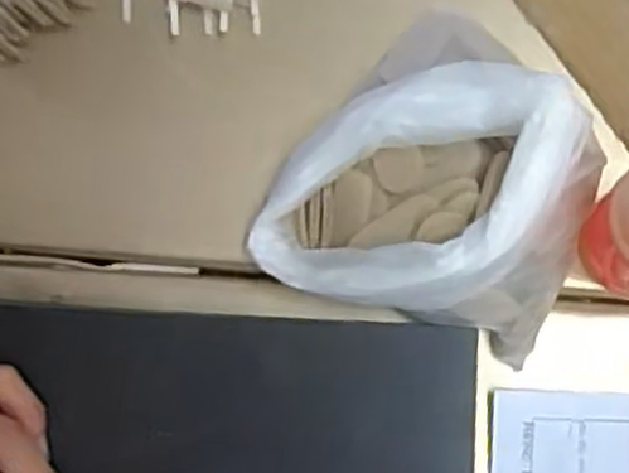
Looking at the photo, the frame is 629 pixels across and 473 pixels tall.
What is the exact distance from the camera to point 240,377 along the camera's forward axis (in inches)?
15.66

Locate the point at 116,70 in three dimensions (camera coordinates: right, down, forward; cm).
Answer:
(-8.6, -7.4, 44.3)

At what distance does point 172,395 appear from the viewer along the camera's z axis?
0.397m

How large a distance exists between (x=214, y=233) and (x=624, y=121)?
187 millimetres

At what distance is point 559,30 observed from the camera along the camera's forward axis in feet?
1.369

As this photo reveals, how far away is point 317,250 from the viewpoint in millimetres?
397

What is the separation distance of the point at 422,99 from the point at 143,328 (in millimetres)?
147

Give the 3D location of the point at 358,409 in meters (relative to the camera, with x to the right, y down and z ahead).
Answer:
(0.019, 0.072, 0.393)

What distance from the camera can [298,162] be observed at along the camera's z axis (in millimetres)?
392

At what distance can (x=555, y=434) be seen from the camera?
1.288 feet

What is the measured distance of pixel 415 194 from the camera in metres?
0.384

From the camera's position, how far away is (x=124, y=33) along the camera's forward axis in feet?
1.451

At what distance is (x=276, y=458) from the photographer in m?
0.394

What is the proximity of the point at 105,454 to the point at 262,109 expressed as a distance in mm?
161

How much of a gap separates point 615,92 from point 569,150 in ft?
0.202

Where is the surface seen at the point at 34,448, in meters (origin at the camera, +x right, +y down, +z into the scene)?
(-0.105, 0.081, 0.379)
